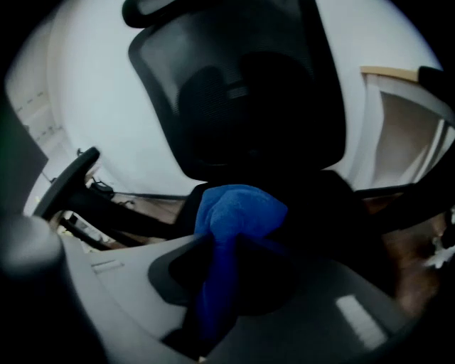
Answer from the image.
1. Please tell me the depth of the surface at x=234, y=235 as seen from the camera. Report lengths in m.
around 0.095 metres
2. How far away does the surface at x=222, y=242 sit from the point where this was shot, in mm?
around 91 millimetres
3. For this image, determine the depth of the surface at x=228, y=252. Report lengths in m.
around 0.090 metres
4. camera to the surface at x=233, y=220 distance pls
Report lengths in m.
around 0.099 metres
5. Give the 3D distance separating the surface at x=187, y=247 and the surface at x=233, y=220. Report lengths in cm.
around 4.8 centimetres
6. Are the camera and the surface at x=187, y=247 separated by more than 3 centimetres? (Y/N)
Y
